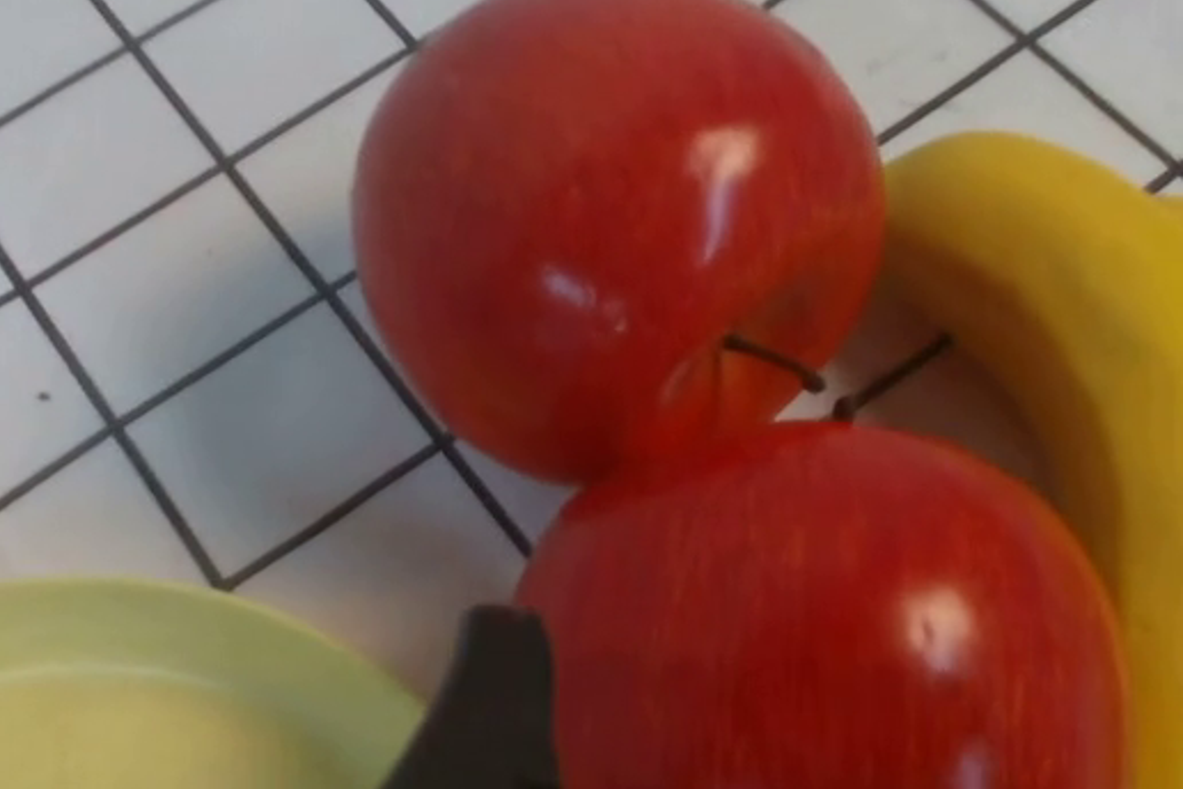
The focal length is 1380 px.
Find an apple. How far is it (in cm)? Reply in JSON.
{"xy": [620, 173], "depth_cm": 17.9}
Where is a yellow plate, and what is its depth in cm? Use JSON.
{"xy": [19, 769], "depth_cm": 24.1}
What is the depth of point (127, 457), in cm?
27.2
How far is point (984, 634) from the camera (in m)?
0.146
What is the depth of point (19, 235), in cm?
30.1
